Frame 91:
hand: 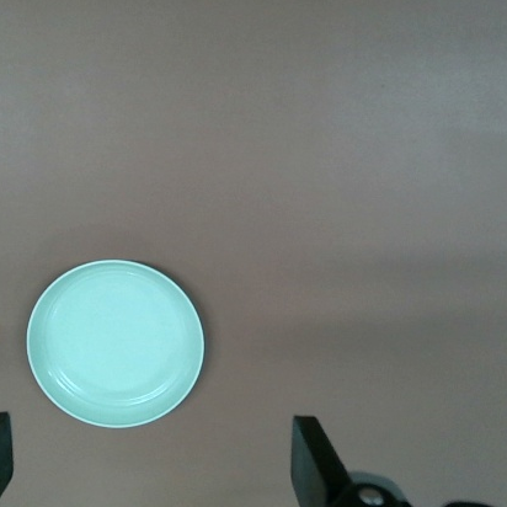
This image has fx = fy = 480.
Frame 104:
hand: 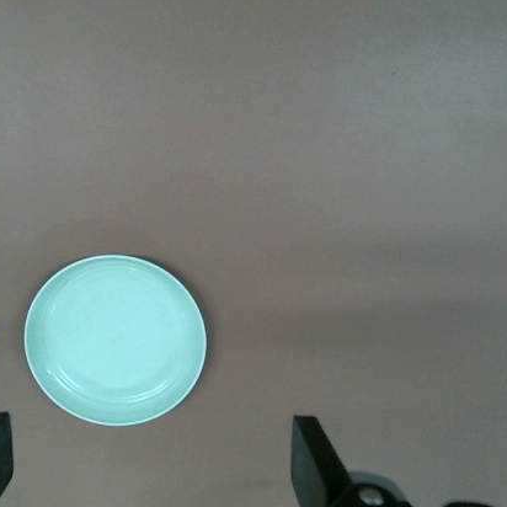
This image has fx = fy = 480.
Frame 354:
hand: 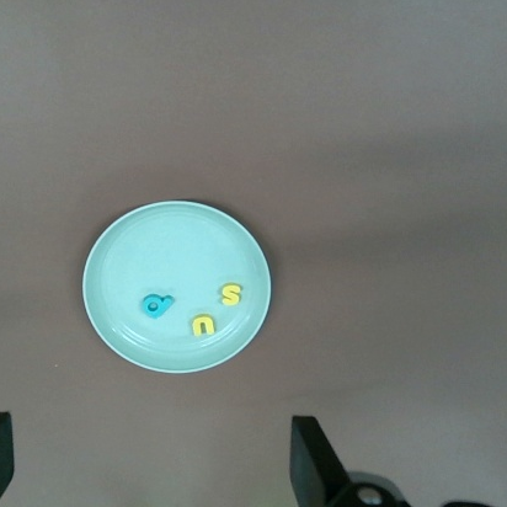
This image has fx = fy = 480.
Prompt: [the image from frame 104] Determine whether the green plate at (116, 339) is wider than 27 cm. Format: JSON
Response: {"value": false}

